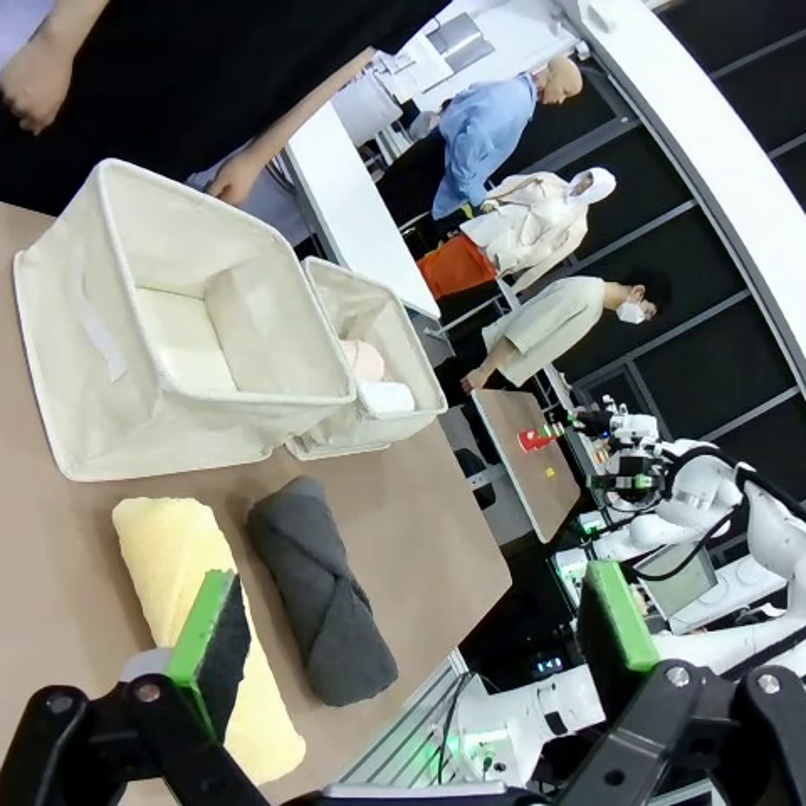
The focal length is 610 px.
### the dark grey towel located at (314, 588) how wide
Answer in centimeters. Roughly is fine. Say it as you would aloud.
Seven centimetres

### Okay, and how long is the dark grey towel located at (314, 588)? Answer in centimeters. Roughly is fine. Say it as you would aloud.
Twenty centimetres

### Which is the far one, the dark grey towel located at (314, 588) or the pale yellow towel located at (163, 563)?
The dark grey towel

